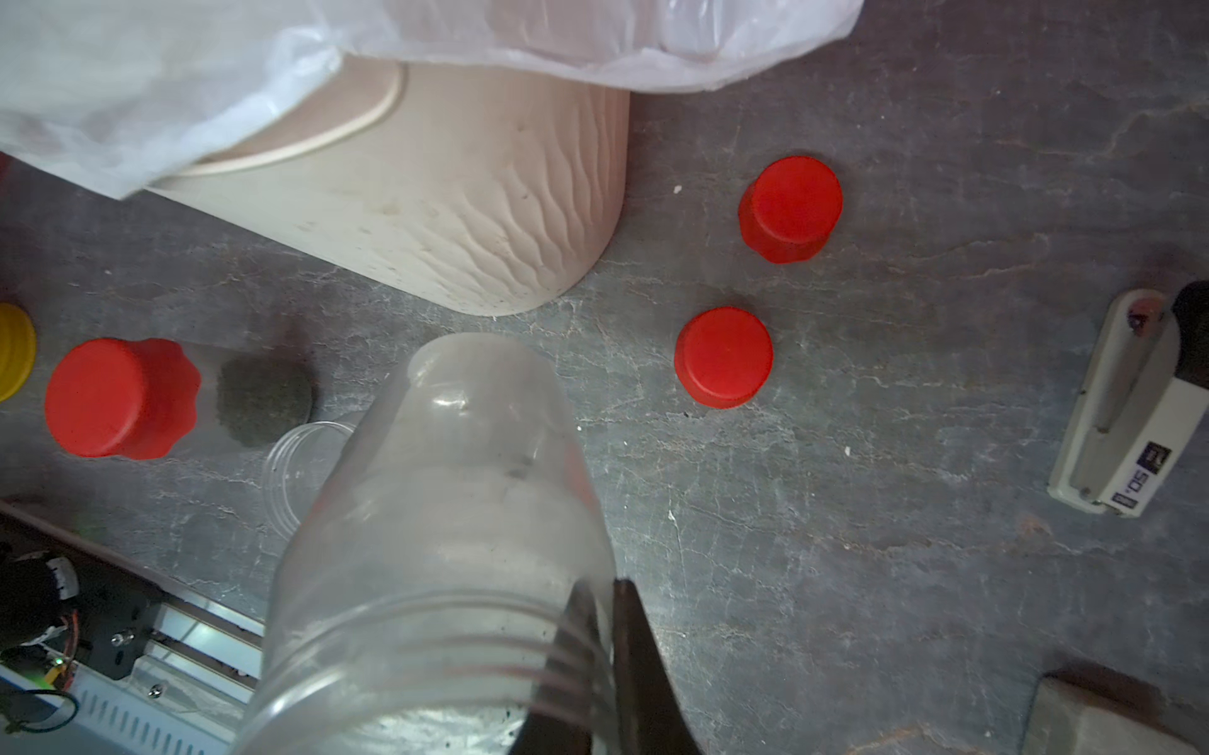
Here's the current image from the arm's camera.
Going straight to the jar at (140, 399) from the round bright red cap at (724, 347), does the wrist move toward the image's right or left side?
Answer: left
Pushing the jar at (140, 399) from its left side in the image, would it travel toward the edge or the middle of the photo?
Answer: the middle
